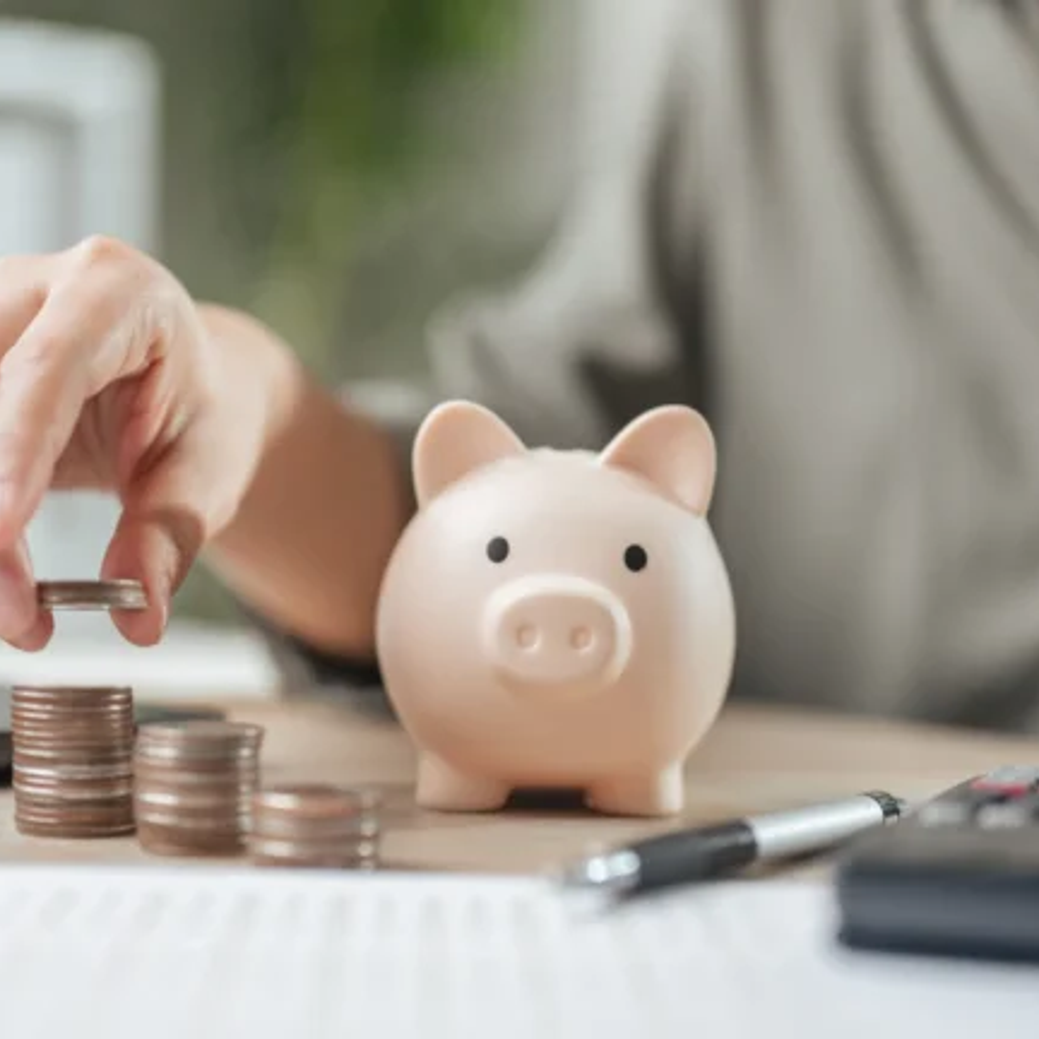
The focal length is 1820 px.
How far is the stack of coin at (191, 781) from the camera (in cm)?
45.7
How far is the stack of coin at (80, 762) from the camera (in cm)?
48.7
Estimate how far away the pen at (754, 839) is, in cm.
43.7
